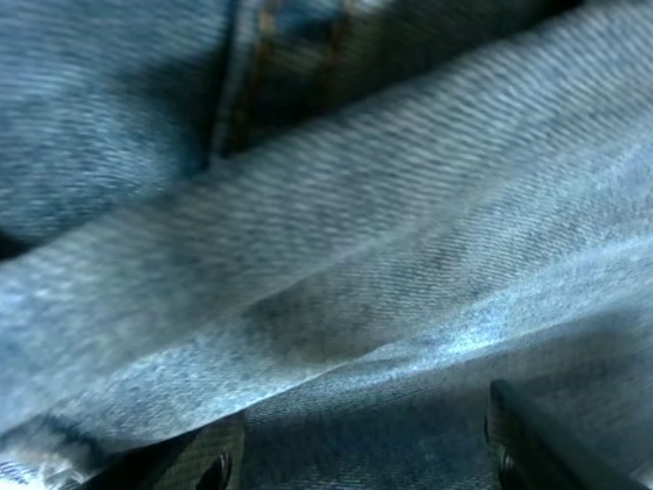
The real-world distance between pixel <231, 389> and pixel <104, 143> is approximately 1.7 inches.
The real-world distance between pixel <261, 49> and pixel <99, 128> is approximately 1.0 inches.
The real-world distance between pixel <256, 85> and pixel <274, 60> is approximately 0.2 inches.
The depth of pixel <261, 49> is 2.6 inches.
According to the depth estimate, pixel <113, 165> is 2.7 inches from the camera.
